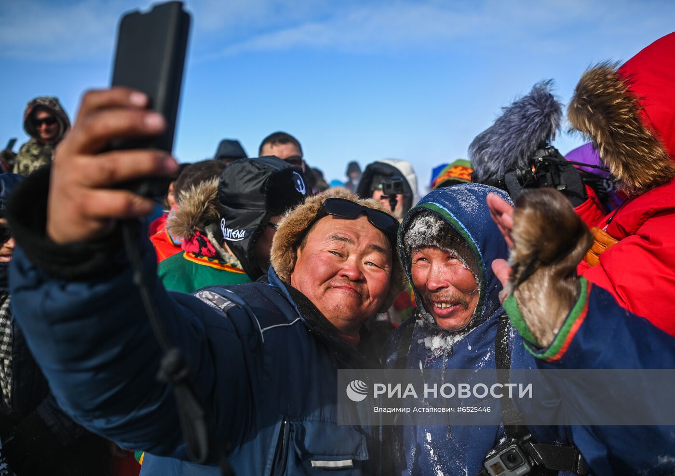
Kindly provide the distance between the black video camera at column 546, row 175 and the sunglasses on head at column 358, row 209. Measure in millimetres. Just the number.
403
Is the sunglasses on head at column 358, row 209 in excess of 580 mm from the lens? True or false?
true
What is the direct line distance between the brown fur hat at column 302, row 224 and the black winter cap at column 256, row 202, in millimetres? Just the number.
158
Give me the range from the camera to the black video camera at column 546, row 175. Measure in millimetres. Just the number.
1240
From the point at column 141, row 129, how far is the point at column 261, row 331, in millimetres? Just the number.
416
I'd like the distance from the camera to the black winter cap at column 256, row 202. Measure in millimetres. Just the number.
1280
